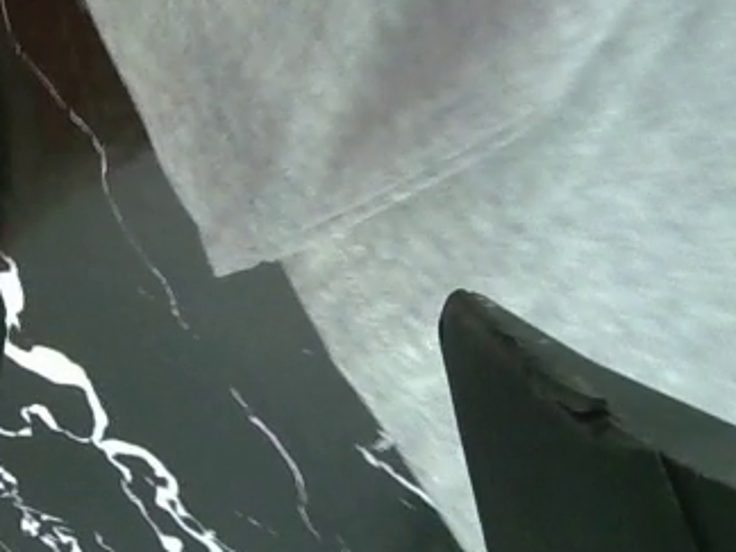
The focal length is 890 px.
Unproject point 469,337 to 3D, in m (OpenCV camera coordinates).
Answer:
(0.015, 0.009, 0.141)

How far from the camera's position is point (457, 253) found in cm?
22.2

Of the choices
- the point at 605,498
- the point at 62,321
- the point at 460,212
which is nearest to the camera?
the point at 605,498

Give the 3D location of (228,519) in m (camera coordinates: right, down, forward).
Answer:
(-0.044, 0.075, 0.277)

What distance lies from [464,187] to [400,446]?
0.08 metres

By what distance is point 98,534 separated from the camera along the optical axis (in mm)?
294

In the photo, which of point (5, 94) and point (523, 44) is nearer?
point (523, 44)

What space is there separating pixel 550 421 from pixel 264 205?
0.436 feet

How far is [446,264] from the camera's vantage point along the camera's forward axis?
0.734ft

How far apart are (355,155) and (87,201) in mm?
77

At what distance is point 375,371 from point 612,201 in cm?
7.6

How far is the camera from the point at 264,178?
22.2 cm

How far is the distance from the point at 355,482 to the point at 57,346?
97 millimetres

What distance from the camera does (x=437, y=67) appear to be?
0.20 metres

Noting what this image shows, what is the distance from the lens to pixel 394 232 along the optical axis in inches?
8.76

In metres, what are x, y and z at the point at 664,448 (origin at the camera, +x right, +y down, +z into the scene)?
(0.027, 0.016, 0.089)

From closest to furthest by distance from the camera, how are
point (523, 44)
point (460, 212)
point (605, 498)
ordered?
point (605, 498) → point (523, 44) → point (460, 212)

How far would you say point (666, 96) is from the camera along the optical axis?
0.20m

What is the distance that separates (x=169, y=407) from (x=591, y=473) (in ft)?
0.61

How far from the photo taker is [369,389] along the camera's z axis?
245mm

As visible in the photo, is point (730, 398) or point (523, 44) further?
point (730, 398)

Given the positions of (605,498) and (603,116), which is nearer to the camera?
(605,498)

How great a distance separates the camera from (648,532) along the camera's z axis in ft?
0.28
